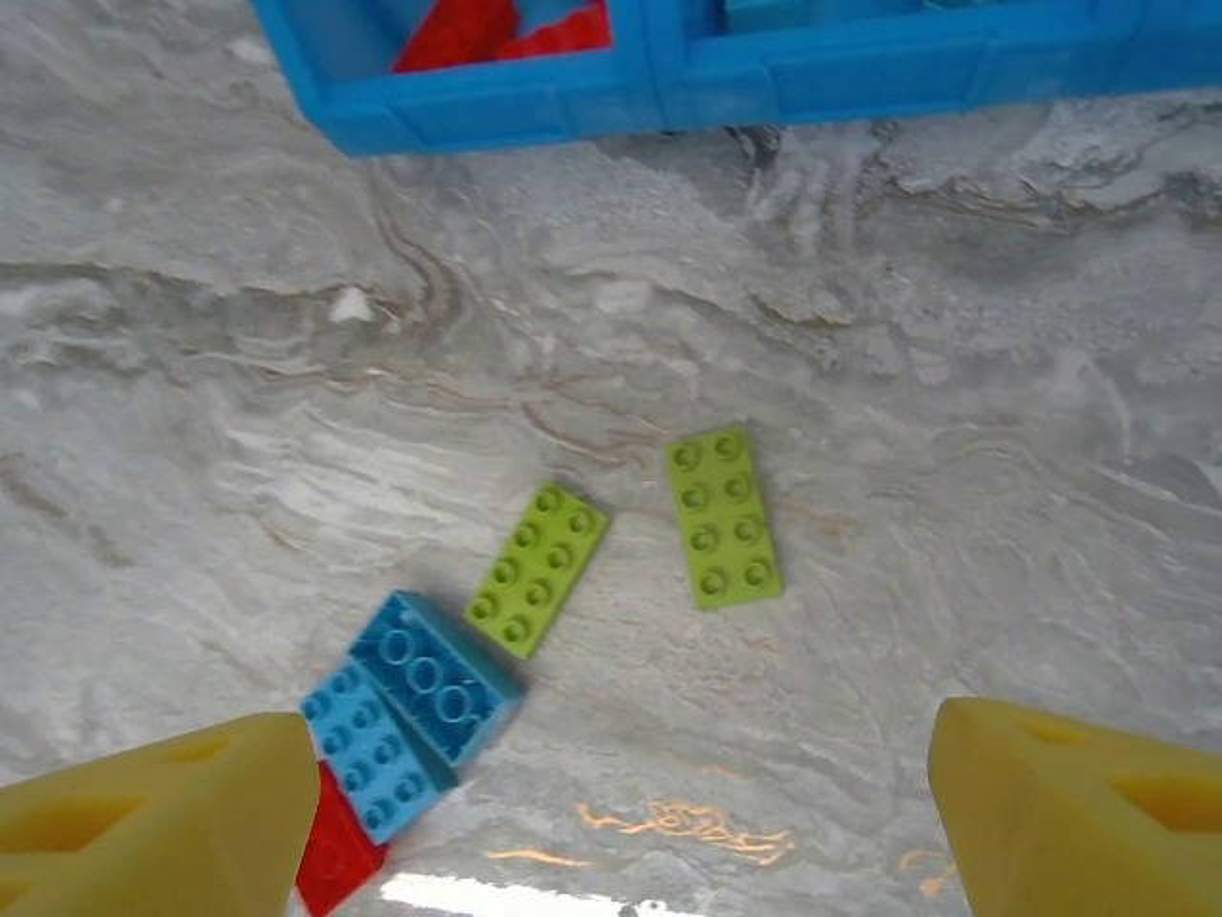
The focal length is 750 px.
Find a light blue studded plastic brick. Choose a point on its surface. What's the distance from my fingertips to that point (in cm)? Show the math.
Where the fingertips would meet: at (622, 741), depth ≈ 9.3 cm
Light blue studded plastic brick: at (392, 778), depth ≈ 27.7 cm
Forward = object depth − fingertip depth = 27.7 − 9.3 = 18.4 cm
Right of the fingertips ≈ -8.4 cm
Down from the fingertips ≈ 8.4 cm
Total distance = √(forward² + right² + down²) = √(18.4² + (-8.4)² + 8.4²) = 21.9 cm
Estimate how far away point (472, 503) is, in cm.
31.3
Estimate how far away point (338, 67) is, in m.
0.31
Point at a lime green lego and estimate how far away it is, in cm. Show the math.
Position in the image: (548, 549)
Edge pixels: (494, 641), (578, 499)
Apparent span = √((578 − 494)² + (641 − 499)²) = 165 px
Physical span ≈ 6.3 cm
Distance from the camera = focal length × physical span / apparent span = 750 × 6.3 / 165 = 28.6 cm
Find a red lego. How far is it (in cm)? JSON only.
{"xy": [340, 858], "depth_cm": 27.2}
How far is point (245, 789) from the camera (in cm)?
7.8
